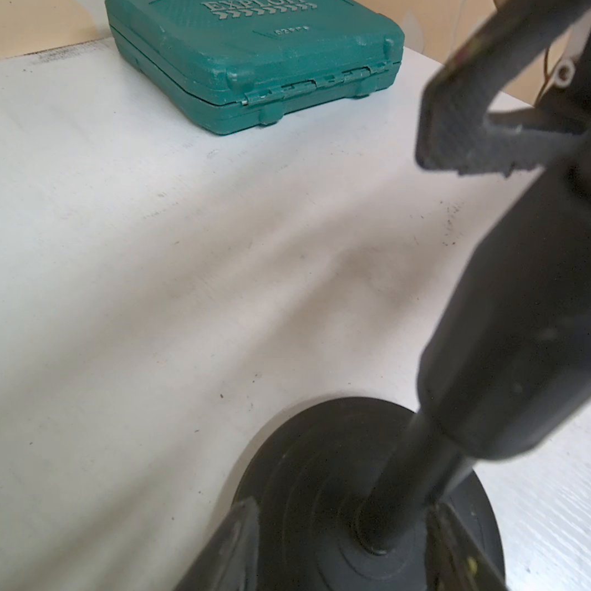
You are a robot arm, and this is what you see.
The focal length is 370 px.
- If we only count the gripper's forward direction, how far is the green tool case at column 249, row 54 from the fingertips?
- Roughly 0.286 metres.
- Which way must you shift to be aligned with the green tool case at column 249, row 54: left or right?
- My answer: left.
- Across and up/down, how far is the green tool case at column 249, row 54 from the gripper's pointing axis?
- Move the gripper 0.073 metres left and 0.126 metres up.
